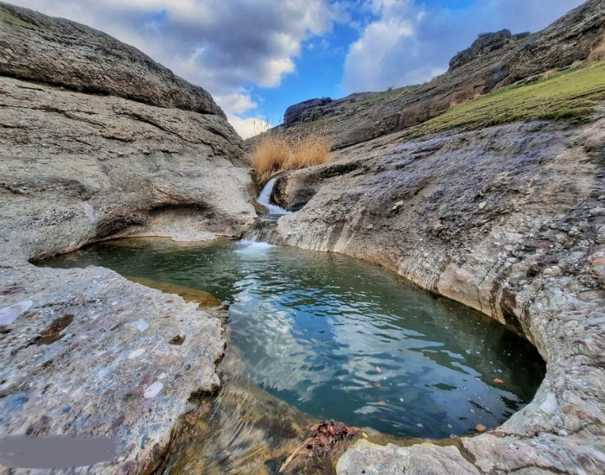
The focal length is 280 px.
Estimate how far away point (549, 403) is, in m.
1.55
